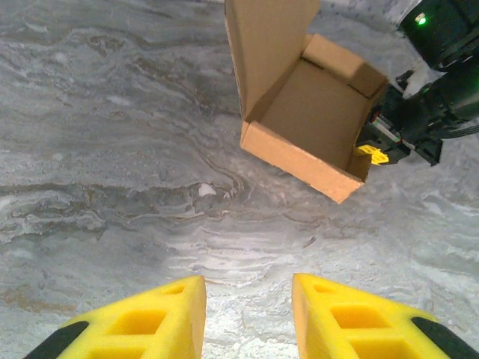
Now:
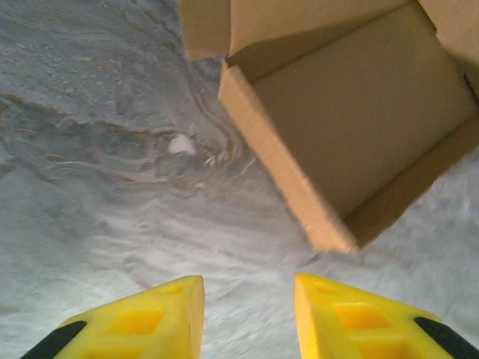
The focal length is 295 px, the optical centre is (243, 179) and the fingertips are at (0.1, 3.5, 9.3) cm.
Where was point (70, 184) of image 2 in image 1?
[145, 229]
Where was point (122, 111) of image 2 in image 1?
[163, 178]
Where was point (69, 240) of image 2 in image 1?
[154, 264]
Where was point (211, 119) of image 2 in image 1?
[219, 171]
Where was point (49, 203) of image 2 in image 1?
[134, 243]
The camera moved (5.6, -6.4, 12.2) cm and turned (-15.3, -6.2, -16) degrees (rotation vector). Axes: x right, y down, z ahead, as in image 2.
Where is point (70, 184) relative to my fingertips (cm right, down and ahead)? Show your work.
In image 1: (145, 229)
Lens distortion: small
Without the rotation = (145, 229) rotated by (15.3, 6.2, 16) degrees = (180, 126)
Parallax in x = 180 − 70 = 110 px
Pixels from centre = 180 − 243 = -63 px
Depth = (focal length × move right − pixels from centre × move ahead) ÷ parallax = (295 × 5.6 − (-63) × 12.2) ÷ 110 = (1652 − (-768.6)) ÷ 110 = 2420.6 ÷ 110 = 22.0 cm
Right of the camera = (x − centre x) × depth ÷ focal length = (70 − 243) × 22.0 ÷ 295 = -12.9 cm
Down from the camera = (y − centre y) × depth ÷ focal length = (184 − 179) × 22.0 ÷ 295 = 0.4 cm
Offset = (right, down, depth) − fingertips = (-12.9, 0.4, 22.0) − (0.1, 3.5, 9.3) = (-13.0, -3.1, 12.7) cm
Would the fingertips close on that exact spot? no
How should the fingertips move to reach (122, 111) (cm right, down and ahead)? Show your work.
In image 1: (163, 178)
Lens distortion: small
Without the rotation = (163, 178) rotated by (15.3, 6.2, 16) degrees = (208, 81)
Parallax in x = 208 − 122 = 86 px
Pixels from centre = 208 − 243 = -35 px
Depth = (focal length × move right − pixels from centre × move ahead) ÷ parallax = (295 × 5.6 − (-35) × 12.2) ÷ 86 = (1652 − (-427)) ÷ 86 = 2079 ÷ 86 = 24.2 cm
Right of the camera = (x − centre x) × depth ÷ focal length = (122 − 243) × 24.2 ÷ 295 = -9.9 cm
Down from the camera = (y − centre y) × depth ÷ focal length = (111 − 179) × 24.2 ÷ 295 = -5.6 cm
Offset = (right, down, depth) − fingertips = (-9.9, -5.6, 24.2) − (0.1, 3.5, 9.3) = (-10.0, -9.1, 14.9) cm
Would the fingertips close on that exact spot? no
